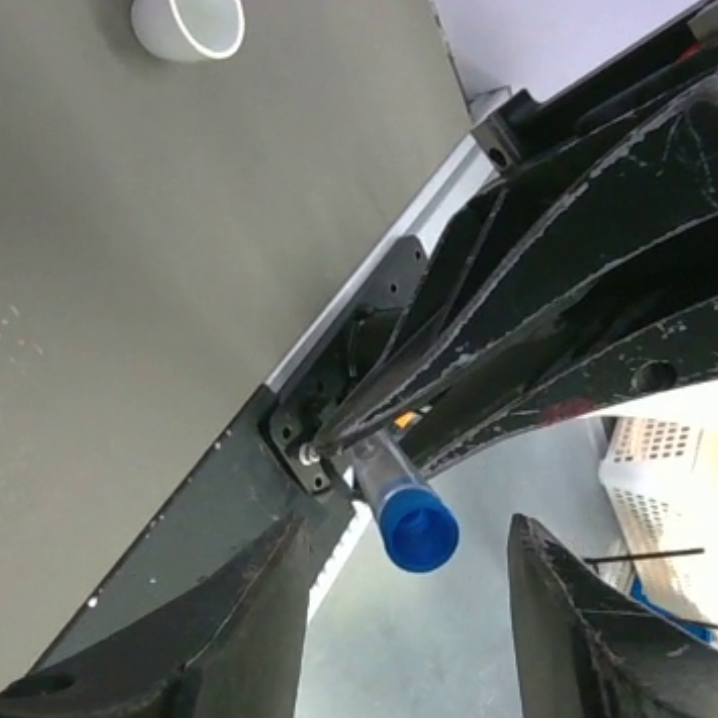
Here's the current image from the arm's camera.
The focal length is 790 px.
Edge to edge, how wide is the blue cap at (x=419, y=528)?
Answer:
About 1.3 centimeters, judging by the image.
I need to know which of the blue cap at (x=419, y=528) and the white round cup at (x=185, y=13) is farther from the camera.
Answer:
The white round cup is more distant.
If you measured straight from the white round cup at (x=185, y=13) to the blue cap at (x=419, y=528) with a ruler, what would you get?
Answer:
I'd say 32.6 centimeters.
